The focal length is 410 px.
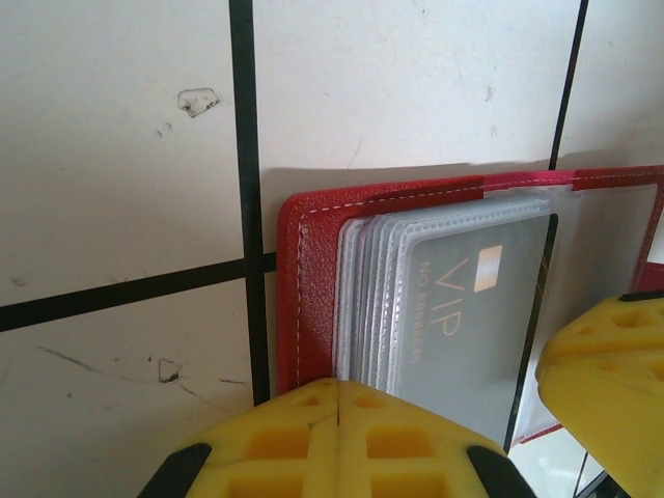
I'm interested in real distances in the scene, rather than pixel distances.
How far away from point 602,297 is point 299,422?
0.143 metres

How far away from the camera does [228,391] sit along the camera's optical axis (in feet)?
0.279

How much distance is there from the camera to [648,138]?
15.8 centimetres

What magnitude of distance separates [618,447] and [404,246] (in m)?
0.080

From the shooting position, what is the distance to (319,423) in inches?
2.81

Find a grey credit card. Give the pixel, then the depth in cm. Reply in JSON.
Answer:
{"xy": [467, 311], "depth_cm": 10.1}

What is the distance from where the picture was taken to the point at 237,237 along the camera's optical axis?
0.076 m

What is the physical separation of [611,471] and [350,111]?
0.369 ft

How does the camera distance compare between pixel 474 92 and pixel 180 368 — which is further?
pixel 474 92

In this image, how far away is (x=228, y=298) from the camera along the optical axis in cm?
7.9

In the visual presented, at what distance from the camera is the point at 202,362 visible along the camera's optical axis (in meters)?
0.080

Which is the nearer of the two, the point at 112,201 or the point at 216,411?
the point at 112,201

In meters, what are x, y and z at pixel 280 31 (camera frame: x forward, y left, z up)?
(0.069, 0.008, 0.037)

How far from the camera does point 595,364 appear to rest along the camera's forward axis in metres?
0.111

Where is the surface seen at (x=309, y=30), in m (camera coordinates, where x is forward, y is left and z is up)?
(0.072, 0.004, 0.039)

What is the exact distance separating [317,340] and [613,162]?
0.133 meters

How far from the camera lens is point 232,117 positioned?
69 mm

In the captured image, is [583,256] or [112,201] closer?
[112,201]
